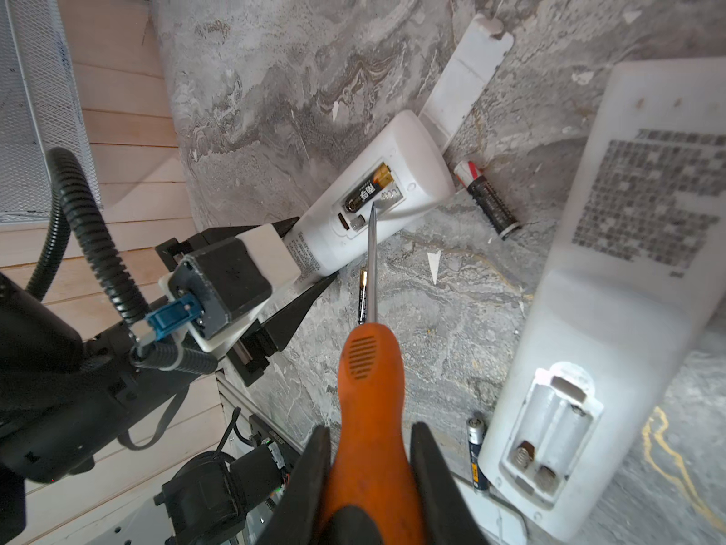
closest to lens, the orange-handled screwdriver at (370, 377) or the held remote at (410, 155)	the orange-handled screwdriver
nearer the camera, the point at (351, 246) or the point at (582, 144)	the point at (582, 144)
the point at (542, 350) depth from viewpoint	5.1 in
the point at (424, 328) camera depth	7.9 in
